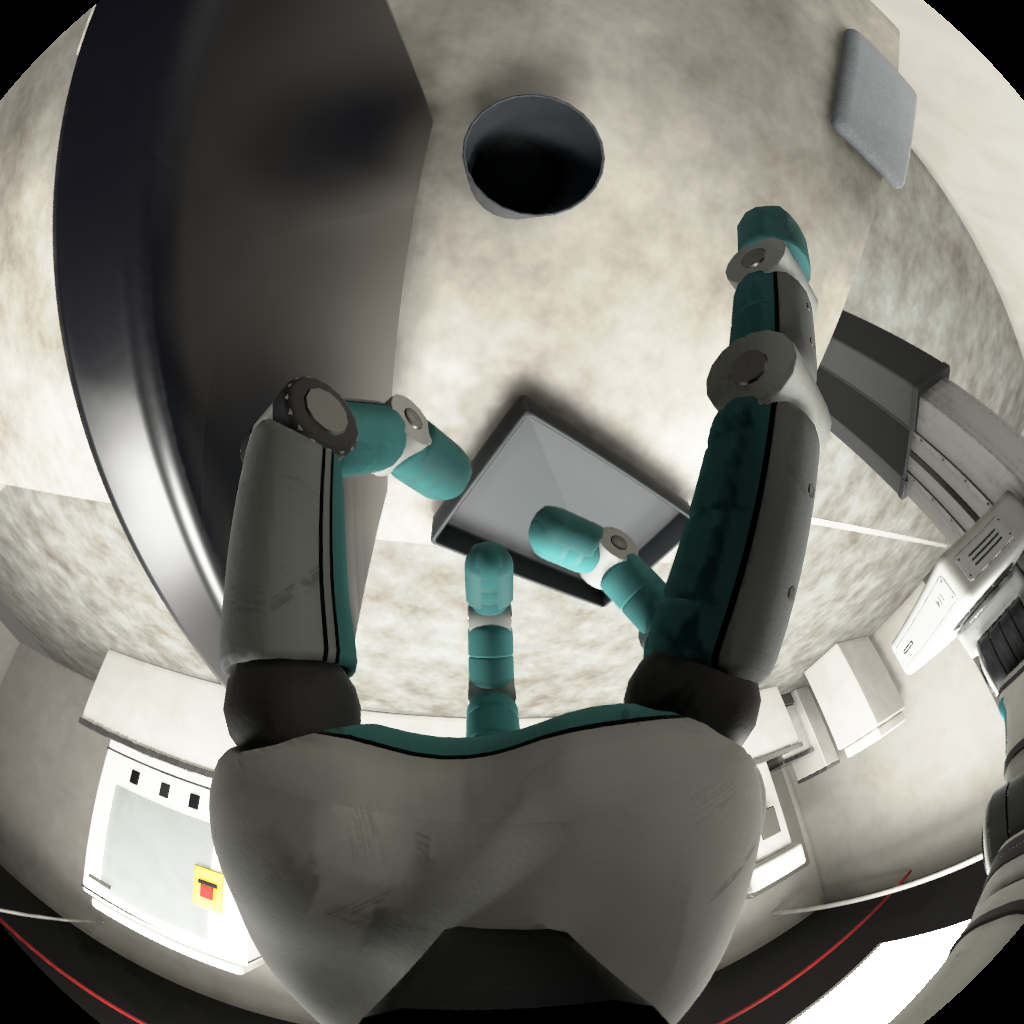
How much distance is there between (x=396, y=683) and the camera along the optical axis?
2638mm

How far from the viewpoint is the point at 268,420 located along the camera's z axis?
0.191ft

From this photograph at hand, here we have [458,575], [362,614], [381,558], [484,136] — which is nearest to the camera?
[484,136]

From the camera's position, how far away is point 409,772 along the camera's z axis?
3.6cm

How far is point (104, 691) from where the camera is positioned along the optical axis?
204.2cm

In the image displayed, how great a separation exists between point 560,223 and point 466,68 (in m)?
0.20

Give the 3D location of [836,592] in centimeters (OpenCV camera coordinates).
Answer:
(283.8, 70.4, 259.9)

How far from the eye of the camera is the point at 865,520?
202.0 centimetres

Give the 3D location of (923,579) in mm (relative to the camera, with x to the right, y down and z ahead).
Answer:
(5154, 845, 2976)

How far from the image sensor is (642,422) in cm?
47.6

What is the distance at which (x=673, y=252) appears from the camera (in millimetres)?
338

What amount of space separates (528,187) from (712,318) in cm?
25.5

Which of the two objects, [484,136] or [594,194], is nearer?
[484,136]

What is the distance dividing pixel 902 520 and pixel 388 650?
4.05 m

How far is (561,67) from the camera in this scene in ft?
0.66

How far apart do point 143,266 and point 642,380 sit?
1.544ft

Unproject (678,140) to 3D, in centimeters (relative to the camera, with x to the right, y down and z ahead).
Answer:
(17.1, -38.1, 25.2)

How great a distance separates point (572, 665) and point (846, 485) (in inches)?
86.17

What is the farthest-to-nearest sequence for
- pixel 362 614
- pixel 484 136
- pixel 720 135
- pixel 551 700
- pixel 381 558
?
pixel 551 700, pixel 362 614, pixel 381 558, pixel 720 135, pixel 484 136

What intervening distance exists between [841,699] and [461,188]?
5.41 metres

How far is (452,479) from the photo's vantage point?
0.11 meters

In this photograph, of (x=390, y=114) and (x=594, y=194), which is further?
(x=594, y=194)

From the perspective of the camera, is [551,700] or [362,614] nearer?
[362,614]
